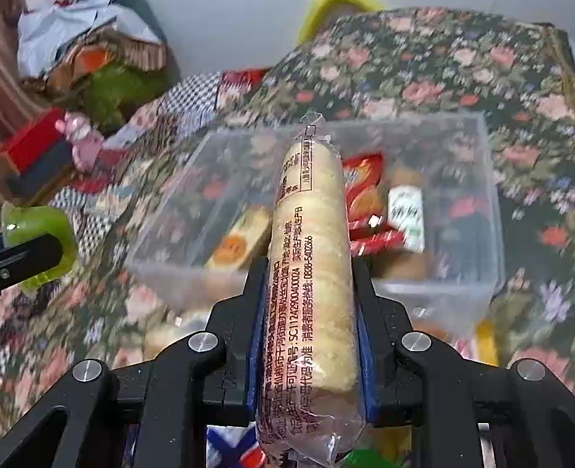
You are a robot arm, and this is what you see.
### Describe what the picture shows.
A black gripper holds a long, light-brown item in clear printed wrapping in front of a clear plastic bin with several items in it, on a floral-patterned cloth with more objects around.

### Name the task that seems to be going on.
Moving a packaged item with the gripper

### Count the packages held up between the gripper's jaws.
One

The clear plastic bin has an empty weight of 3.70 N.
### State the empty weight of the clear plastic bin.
3.70 N

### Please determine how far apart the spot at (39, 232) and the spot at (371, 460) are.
212mm

